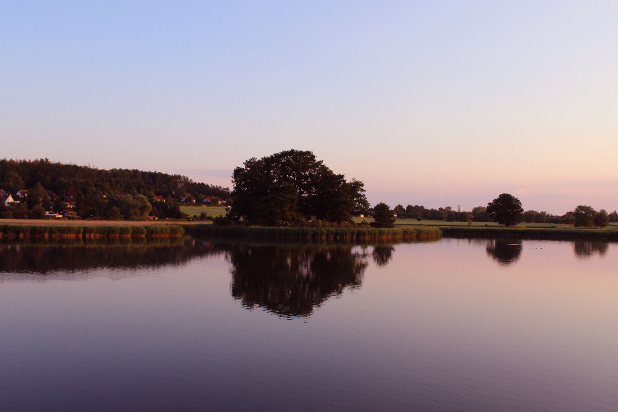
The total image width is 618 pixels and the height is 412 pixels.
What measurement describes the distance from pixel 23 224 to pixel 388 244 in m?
36.6

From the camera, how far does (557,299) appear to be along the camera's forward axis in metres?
16.5

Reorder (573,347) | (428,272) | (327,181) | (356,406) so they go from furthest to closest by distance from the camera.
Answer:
(327,181), (428,272), (573,347), (356,406)

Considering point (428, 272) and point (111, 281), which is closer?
point (111, 281)

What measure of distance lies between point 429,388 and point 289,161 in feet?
167

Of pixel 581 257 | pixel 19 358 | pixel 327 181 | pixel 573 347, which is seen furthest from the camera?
pixel 327 181

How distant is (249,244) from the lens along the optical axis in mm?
43029

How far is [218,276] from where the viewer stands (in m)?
20.8

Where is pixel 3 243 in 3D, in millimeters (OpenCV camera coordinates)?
(-22845, 2828, 36005)

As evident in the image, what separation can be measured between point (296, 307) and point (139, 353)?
5621 mm

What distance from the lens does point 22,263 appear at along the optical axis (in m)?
23.5

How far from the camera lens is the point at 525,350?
9.87 meters

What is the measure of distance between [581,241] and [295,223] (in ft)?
117

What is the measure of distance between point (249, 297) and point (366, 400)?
29.5 ft

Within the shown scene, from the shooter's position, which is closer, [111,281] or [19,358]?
[19,358]

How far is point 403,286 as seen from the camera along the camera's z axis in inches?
742

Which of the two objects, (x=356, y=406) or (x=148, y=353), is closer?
(x=356, y=406)

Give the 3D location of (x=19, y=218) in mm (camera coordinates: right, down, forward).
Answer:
(-44150, 1909, 73300)

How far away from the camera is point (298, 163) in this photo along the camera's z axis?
5727 centimetres

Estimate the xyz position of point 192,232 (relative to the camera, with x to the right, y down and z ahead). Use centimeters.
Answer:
(-1382, 315, 5703)

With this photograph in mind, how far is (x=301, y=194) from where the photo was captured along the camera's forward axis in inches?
2298

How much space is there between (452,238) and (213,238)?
32366mm

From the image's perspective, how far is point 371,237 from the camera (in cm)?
5272
